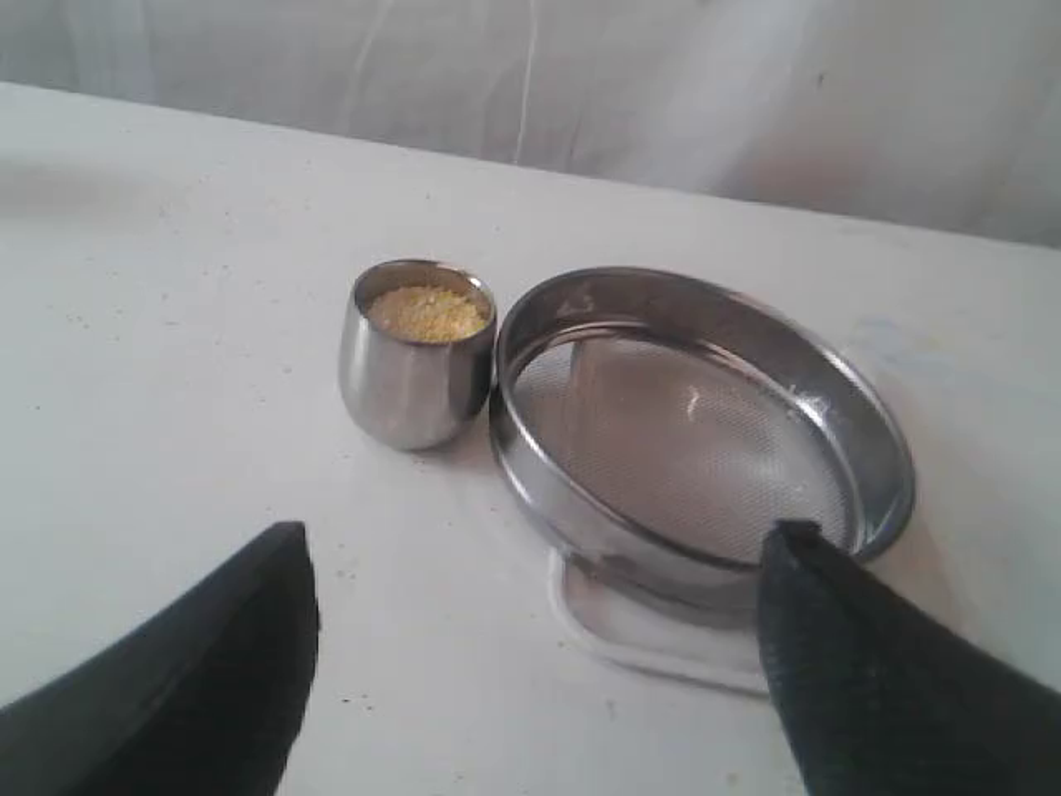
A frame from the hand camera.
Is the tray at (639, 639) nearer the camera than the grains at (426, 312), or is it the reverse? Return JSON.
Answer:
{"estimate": "tray"}
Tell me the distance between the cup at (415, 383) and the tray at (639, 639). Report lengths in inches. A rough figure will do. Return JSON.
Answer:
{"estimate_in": 6}
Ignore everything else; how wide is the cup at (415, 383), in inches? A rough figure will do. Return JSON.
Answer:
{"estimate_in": 3}
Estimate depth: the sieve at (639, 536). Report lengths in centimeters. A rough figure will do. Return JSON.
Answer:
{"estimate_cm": 33}
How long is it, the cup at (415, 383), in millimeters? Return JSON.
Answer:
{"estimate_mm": 99}
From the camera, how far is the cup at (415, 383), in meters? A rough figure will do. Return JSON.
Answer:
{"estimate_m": 0.37}
